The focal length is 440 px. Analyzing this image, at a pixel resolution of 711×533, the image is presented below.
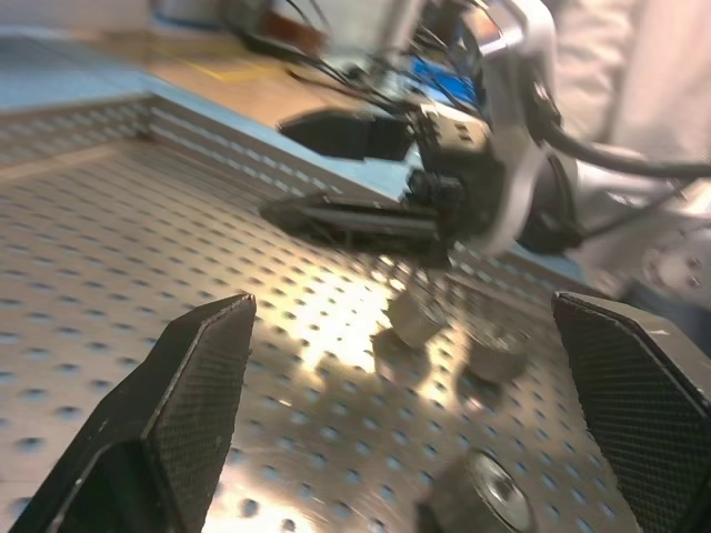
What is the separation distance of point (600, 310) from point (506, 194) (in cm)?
14.1

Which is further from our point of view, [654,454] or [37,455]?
[37,455]

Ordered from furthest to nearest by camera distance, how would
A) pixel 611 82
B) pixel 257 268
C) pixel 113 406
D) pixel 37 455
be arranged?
pixel 611 82, pixel 257 268, pixel 37 455, pixel 113 406

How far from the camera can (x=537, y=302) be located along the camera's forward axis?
33.7 centimetres

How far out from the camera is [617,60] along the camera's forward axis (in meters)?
0.48

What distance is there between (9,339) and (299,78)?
720mm

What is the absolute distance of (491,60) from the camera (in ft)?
0.58

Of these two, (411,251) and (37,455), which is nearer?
(37,455)

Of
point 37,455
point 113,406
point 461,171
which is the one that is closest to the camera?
point 113,406

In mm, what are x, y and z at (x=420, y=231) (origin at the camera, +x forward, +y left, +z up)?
(226, -34, 20)

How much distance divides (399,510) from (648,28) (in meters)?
0.55

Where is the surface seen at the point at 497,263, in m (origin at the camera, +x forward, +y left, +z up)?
(0.351, -0.115, 0.006)

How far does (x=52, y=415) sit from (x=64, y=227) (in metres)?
0.13

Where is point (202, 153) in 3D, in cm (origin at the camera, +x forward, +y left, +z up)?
(36.9, 13.0, 10.0)

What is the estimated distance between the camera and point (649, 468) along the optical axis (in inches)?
2.70

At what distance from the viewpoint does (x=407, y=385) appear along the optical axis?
226mm

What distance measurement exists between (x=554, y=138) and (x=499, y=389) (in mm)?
142

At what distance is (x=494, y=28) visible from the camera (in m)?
0.17

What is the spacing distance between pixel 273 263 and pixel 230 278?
3.5 centimetres

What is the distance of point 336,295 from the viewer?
0.898 feet

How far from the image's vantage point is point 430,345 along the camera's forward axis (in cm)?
25.8

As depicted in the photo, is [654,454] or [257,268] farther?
[257,268]

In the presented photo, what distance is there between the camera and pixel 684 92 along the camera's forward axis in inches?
17.89
